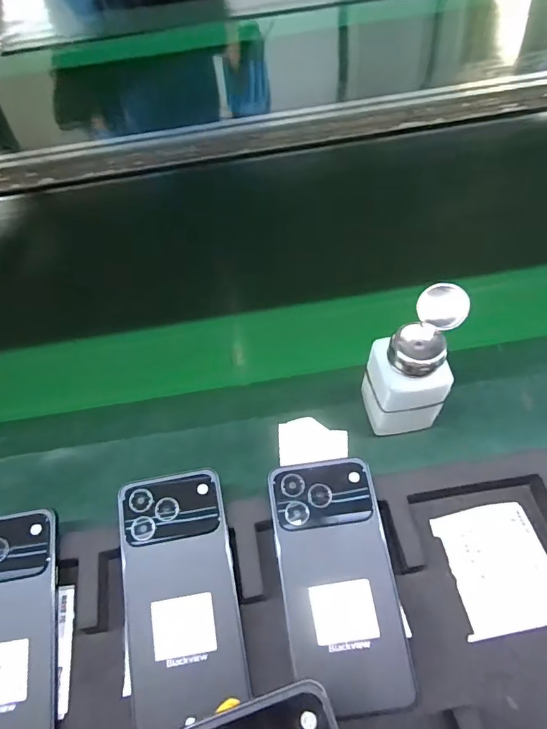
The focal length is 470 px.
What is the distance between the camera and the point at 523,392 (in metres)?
0.431

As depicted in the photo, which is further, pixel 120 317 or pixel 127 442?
pixel 120 317

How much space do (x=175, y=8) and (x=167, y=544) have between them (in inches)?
56.77

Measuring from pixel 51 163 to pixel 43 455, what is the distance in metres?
0.524

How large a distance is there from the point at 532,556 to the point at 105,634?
309 millimetres

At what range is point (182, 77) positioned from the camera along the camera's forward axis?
147.2cm

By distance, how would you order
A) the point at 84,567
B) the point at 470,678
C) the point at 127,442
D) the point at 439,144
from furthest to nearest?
the point at 439,144 → the point at 127,442 → the point at 84,567 → the point at 470,678

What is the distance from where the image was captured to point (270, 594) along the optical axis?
0.310m

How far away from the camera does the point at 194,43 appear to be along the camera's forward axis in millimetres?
1278

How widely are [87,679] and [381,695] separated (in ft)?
0.637

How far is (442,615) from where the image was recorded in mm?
314

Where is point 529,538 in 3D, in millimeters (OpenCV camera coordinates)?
(187, 129, 342)

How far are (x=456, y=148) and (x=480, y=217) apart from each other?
0.096m

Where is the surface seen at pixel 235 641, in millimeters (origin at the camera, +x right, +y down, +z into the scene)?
(-25, 184, 297)

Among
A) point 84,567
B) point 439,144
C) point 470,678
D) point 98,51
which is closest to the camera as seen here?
point 470,678

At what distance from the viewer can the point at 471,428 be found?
1.335 ft

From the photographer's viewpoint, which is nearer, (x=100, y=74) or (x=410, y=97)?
(x=410, y=97)

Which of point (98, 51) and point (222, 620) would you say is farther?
point (98, 51)

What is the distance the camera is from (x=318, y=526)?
0.327 m

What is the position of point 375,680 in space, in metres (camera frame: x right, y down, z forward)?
(0.064, 0.201, 0.285)

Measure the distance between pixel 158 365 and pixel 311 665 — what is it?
0.373m

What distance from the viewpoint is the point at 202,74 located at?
146.7cm

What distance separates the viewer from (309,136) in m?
0.729
